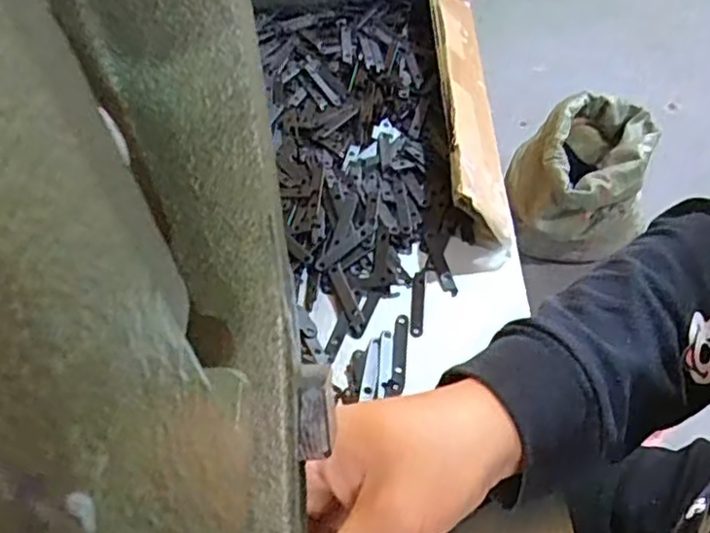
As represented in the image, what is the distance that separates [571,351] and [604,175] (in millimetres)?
1017

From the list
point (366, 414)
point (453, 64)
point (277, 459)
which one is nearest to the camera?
point (277, 459)

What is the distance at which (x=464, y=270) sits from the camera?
1.488ft

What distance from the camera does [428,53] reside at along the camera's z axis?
0.583 meters

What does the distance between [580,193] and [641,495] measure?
2.736ft

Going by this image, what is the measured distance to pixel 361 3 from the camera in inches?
25.45

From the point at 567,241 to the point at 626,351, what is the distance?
111.2cm

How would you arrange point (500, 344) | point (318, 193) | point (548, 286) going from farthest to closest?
point (548, 286), point (318, 193), point (500, 344)

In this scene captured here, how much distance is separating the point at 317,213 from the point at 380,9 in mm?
266

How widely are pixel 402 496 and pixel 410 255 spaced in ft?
0.757

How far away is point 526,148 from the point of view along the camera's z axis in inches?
52.43

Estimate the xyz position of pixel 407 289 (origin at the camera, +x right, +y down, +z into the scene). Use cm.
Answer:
(3.5, 1.5, 43.9)

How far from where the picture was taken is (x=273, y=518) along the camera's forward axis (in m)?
0.171

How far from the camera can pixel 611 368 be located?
291mm

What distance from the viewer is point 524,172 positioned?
132.7 cm

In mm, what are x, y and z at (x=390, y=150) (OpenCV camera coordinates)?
(28, -89, 520)

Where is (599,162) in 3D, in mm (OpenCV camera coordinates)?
(511, -217, 1373)

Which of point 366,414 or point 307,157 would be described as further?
point 307,157

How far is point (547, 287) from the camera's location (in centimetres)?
154.2

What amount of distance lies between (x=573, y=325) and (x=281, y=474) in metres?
0.183

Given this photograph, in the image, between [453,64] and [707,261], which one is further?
[453,64]

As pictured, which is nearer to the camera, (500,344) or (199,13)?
(199,13)

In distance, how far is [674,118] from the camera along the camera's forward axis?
173.4cm
